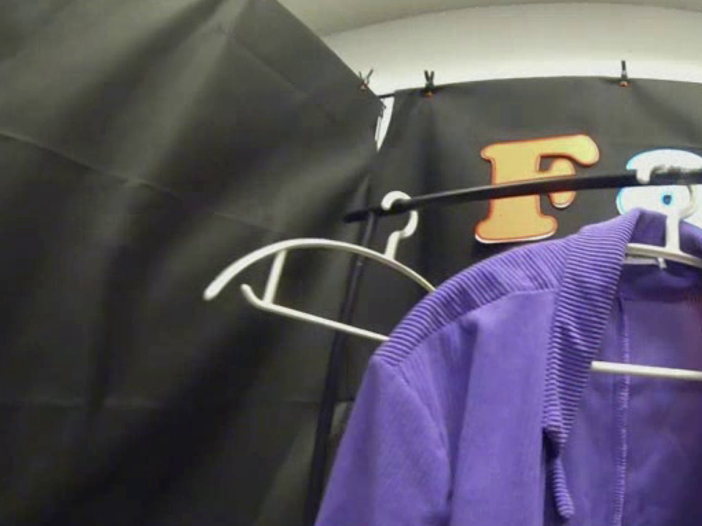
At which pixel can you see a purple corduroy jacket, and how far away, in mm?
[492,460], 194 mm

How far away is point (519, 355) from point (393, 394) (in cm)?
7.5

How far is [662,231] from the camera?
0.253 metres

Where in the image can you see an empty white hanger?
(298, 280)

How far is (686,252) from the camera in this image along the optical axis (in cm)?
24.0

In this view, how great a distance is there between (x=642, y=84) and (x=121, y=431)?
4.434ft

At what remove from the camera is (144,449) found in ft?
2.028

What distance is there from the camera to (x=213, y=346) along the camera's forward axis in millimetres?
753

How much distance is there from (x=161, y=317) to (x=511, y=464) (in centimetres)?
63.3

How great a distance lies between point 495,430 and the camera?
0.203 meters

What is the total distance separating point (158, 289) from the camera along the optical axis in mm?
682

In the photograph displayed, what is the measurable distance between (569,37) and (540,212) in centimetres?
154.5

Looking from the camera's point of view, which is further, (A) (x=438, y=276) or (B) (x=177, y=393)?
(A) (x=438, y=276)

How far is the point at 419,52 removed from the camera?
85.02 inches

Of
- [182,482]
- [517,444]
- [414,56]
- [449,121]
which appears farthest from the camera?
[414,56]

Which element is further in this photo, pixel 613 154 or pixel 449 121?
pixel 449 121

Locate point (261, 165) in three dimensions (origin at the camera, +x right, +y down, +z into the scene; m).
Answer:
(-0.194, -0.233, 0.894)

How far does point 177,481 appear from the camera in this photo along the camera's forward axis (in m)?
0.649

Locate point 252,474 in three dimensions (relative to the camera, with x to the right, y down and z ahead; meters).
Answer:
(-0.219, 0.444, 0.753)

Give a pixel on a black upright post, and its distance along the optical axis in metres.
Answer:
[327, 416], 0.480 metres
